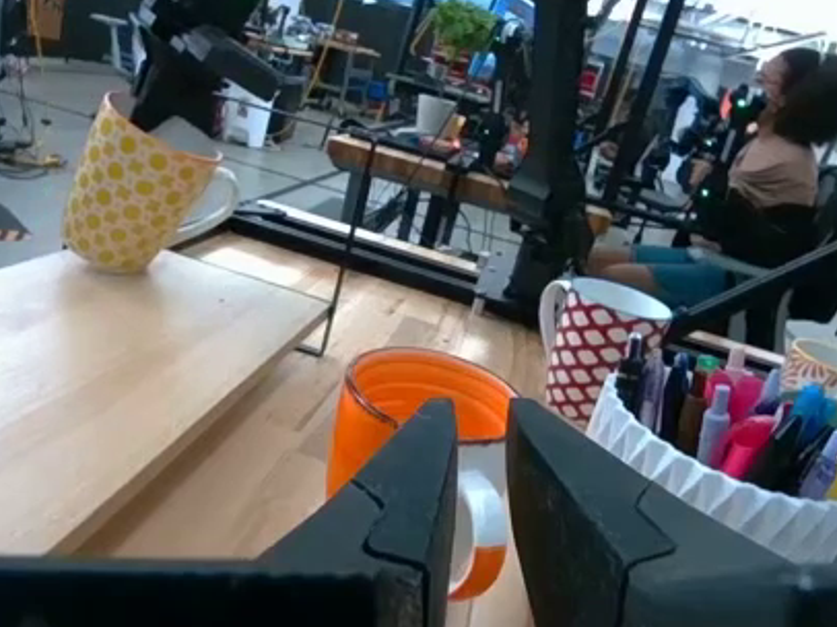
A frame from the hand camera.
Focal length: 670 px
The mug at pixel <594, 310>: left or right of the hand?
right

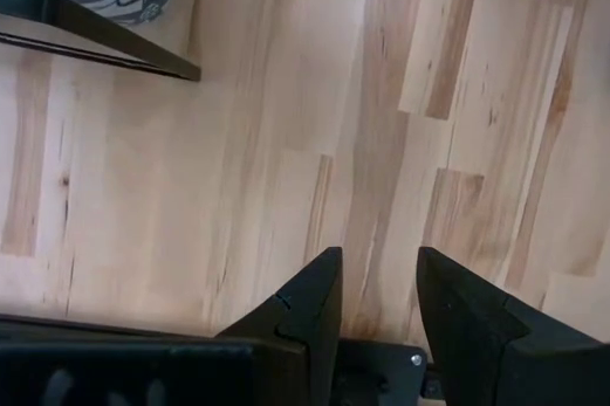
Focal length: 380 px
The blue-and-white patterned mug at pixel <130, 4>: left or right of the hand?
left

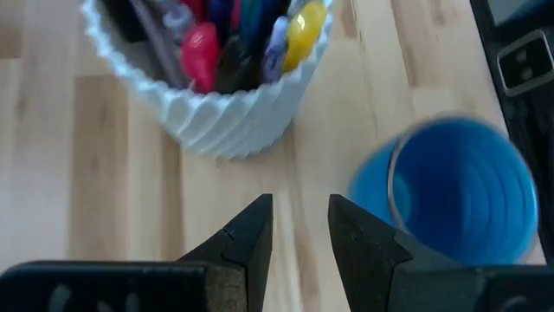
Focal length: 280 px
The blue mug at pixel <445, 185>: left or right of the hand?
right

